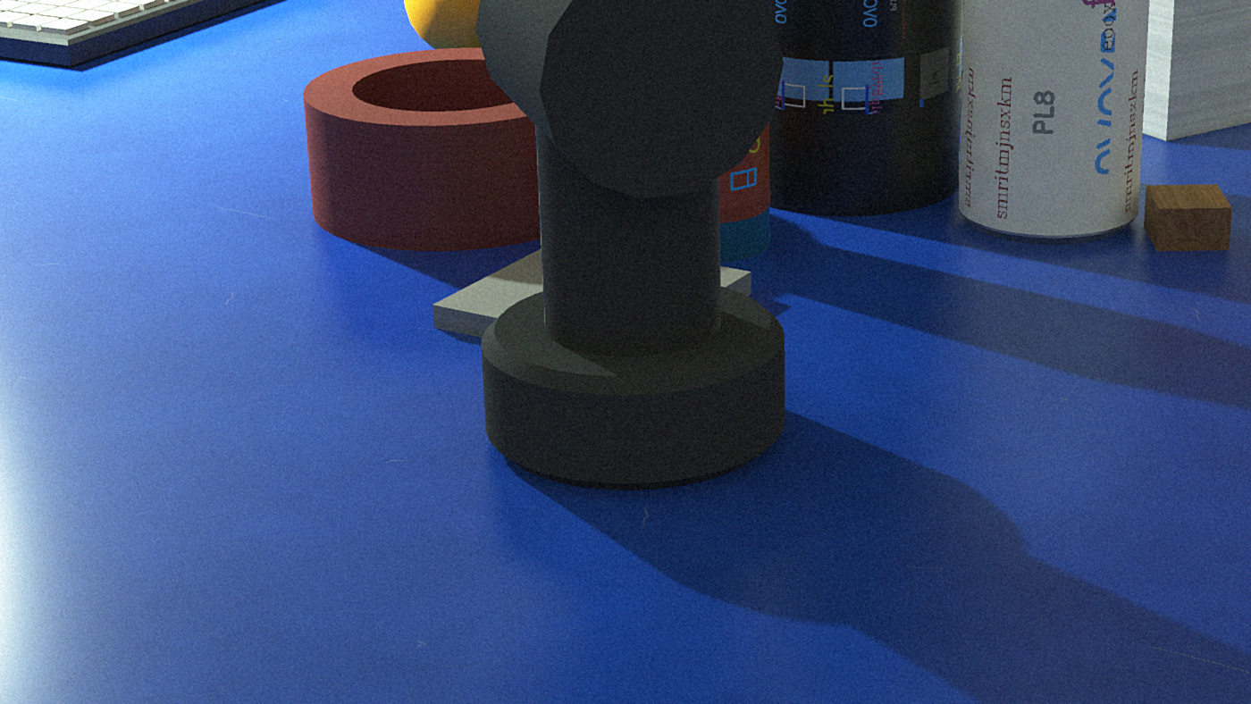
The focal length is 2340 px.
Measured point to point, the spot at pixel 910,473 and the block near 1188,217 are 22.0 cm apart.
Measured point to point, the spot at pixel 344,403 and the spot at pixel 378,115 are 16.5 cm apart.
Measured point to point, the spot at pixel 974,44 and the spot at pixel 441,390 are 24.3 cm apart.
